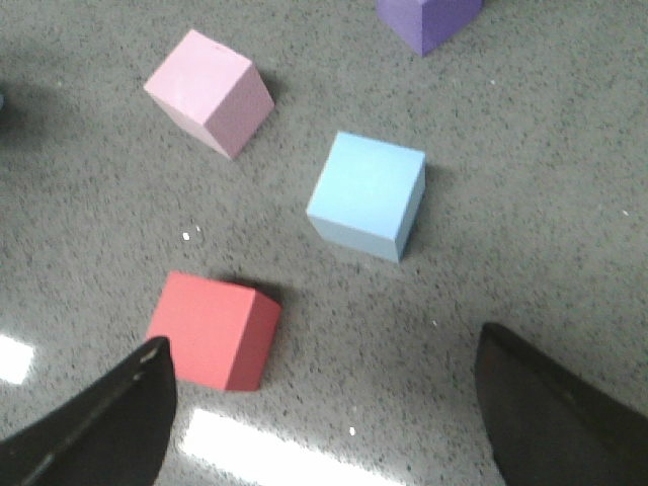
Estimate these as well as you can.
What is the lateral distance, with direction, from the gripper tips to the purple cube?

For the purple cube: 6.9 cm to the right.

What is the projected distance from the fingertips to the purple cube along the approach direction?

29.8 cm more.

